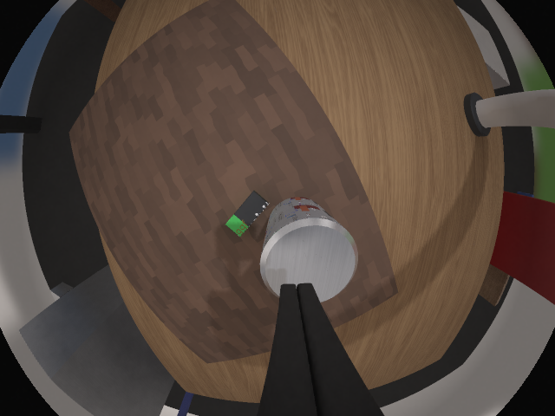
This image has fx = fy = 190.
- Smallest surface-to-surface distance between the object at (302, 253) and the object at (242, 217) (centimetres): 0.9
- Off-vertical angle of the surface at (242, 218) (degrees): 90
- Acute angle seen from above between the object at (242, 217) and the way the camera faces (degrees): 39
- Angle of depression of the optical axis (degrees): 79
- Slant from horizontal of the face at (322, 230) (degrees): 1
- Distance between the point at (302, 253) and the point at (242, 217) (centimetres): 11.8
